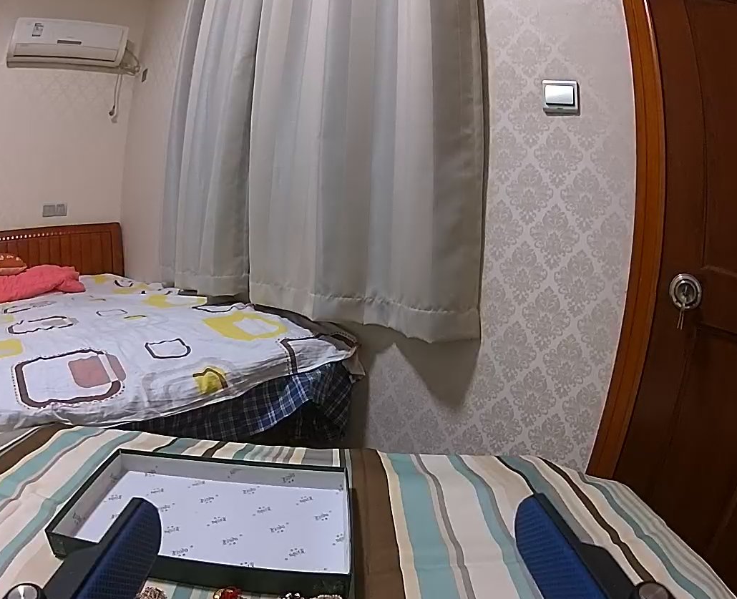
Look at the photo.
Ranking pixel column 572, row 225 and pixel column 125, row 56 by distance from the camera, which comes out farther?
pixel column 125, row 56
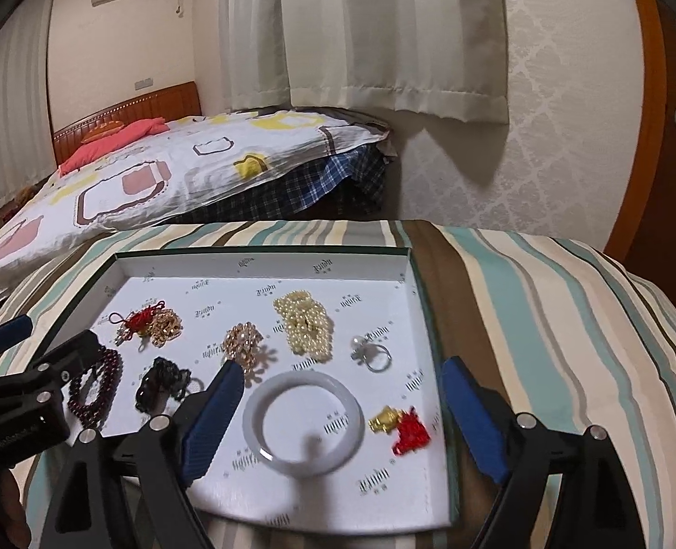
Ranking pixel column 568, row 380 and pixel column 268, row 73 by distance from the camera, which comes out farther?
pixel column 268, row 73
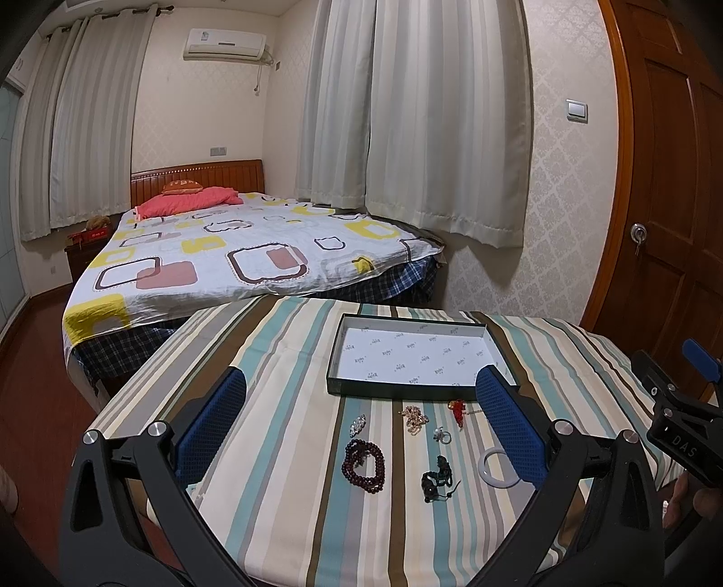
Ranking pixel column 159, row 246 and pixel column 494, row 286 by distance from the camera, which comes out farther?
pixel column 494, row 286
